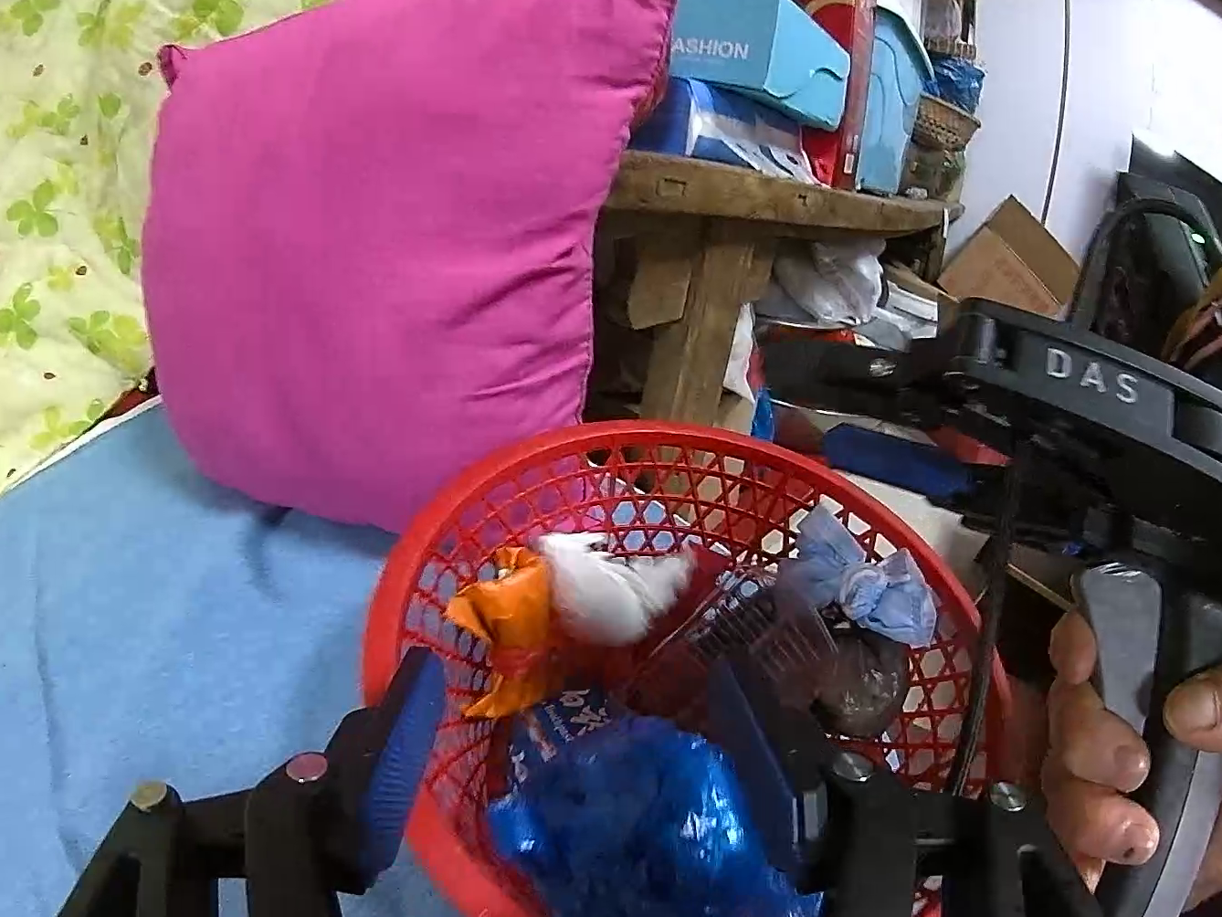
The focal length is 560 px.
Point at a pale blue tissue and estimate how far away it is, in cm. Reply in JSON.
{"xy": [869, 582], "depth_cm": 21.7}
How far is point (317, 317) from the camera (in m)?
0.250
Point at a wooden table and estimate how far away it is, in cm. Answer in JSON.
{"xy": [759, 194], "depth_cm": 41.0}
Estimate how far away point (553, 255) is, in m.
0.239
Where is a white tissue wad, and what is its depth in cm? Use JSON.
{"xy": [613, 591], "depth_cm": 22.7}
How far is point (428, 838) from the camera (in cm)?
11.5
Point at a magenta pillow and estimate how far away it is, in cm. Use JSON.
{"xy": [394, 226], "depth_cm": 22.6}
